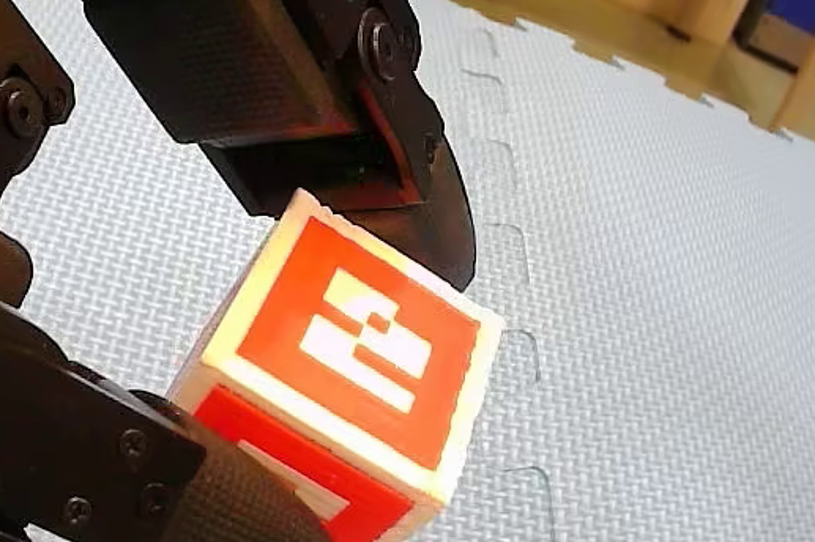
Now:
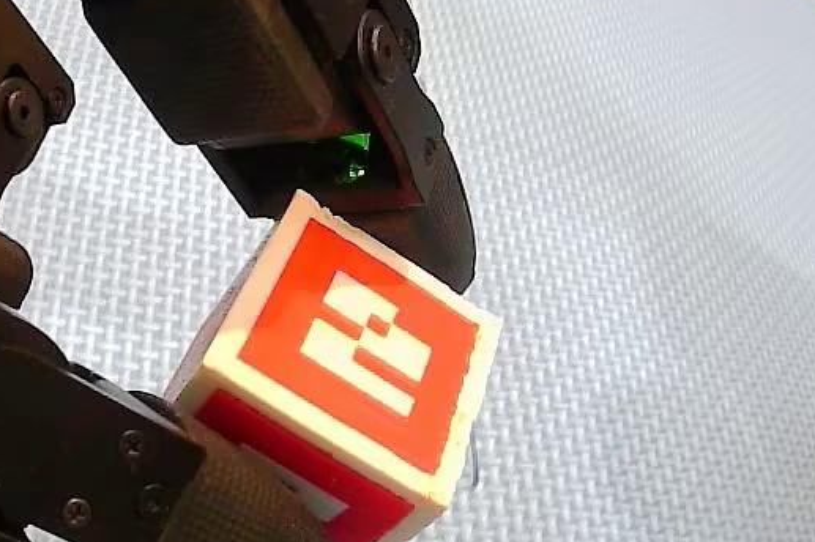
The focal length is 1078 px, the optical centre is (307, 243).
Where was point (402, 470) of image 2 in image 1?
moved
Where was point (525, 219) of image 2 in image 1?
[619, 481]
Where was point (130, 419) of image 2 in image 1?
on the gripper
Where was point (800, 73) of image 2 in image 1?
out of view
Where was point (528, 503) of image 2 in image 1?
out of view
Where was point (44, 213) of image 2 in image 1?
hidden
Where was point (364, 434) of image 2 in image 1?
moved
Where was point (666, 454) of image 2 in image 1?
out of view
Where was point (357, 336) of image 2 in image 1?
moved
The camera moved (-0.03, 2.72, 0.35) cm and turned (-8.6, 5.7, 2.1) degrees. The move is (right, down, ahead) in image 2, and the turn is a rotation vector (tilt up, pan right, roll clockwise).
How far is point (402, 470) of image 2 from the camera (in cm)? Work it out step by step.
Same point in image 1: it moved, so can't triangulate
Depth by eye: about 10.4 cm
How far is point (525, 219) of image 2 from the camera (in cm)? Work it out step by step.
Same point in image 1: (619, 481)
Lens distortion: too large to triangulate
Depth by eye: about 29.2 cm
